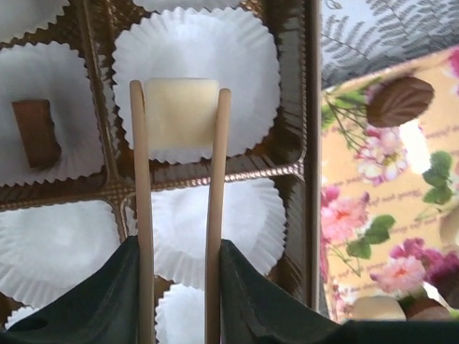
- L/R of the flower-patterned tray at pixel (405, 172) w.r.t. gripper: Right
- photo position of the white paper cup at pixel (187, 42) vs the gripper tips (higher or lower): Higher
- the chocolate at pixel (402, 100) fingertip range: 16.0 cm
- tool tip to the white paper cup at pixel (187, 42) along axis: 10.8 cm
